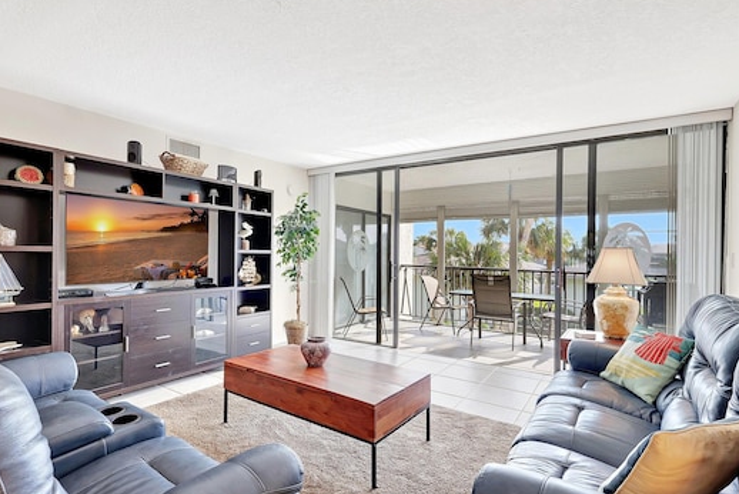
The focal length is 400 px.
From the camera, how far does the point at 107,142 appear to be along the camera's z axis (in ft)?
11.8

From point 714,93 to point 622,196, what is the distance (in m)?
1.05

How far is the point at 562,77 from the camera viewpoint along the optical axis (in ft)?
9.12

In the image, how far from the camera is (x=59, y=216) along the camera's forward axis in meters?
3.04

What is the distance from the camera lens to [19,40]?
2.34 metres

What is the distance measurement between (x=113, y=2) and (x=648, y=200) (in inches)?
167

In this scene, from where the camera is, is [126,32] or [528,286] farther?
[528,286]

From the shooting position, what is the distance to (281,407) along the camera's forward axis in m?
2.39

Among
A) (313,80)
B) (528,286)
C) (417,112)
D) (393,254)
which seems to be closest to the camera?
(313,80)

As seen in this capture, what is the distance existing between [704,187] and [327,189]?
398cm

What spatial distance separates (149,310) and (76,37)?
207 cm

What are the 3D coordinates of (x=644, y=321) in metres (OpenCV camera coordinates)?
(2.55, 0.70, 3.77)

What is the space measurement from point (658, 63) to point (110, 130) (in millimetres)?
4241

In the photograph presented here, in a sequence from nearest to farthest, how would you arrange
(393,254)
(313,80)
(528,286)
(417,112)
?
(313,80) → (417,112) → (393,254) → (528,286)

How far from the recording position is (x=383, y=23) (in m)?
2.17

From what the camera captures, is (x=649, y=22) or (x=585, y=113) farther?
(x=585, y=113)

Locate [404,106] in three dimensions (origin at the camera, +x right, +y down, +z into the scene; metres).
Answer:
(0.28, -1.13, 3.32)

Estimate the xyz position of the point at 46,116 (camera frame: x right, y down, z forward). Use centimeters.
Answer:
(-258, -104, 324)

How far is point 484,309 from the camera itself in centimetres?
515

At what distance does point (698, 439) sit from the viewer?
3.31 ft

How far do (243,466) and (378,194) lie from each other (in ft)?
14.3

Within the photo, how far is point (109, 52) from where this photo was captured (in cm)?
246
